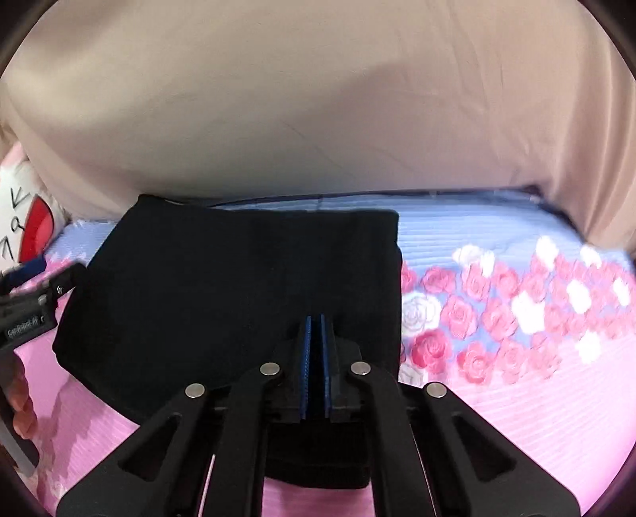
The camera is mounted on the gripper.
[request] Guess how far the pants at 238,278 is from the lens. (in mm) Tell me briefly.
[reply] About 159 mm.
[request] I'd like the distance from the camera to the spot at pixel 214,146. (in mm) Tell me briefly.
[reply] Looks like 162 mm.
[request] Along the viewing direction, how far away is the spot at pixel 171,246? (in mm) Tell me briefly.
[reply] Approximately 183 mm.
[request] the spot at pixel 372,196 or the spot at pixel 171,287 nearer to camera
Answer in a sentence.
[reply] Pretty sure it's the spot at pixel 171,287.
